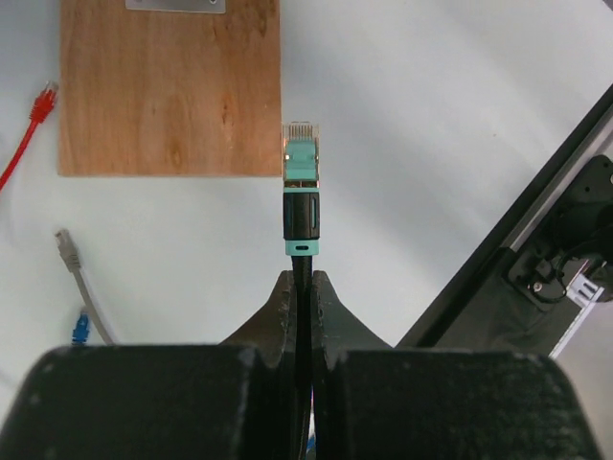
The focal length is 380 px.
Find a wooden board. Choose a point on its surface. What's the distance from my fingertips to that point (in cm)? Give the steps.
Where the fingertips would meet: pixel (305, 277), depth ≈ 14.9 cm
Wooden board: pixel (169, 93), depth ≈ 38.1 cm
Forward = object depth - fingertip depth = 38.1 - 14.9 = 23.2 cm
Right of the fingertips ≈ -14.3 cm
Down from the fingertips ≈ -16.1 cm
Straight-line distance = √(forward² + right² + down²) = √(23.2² + (-14.3)² + (-16.1)²) = 31.7 cm
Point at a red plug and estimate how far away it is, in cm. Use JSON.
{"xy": [43, 105], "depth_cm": 36.7}
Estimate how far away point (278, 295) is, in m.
0.111
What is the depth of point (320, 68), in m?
0.414
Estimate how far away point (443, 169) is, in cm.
43.1
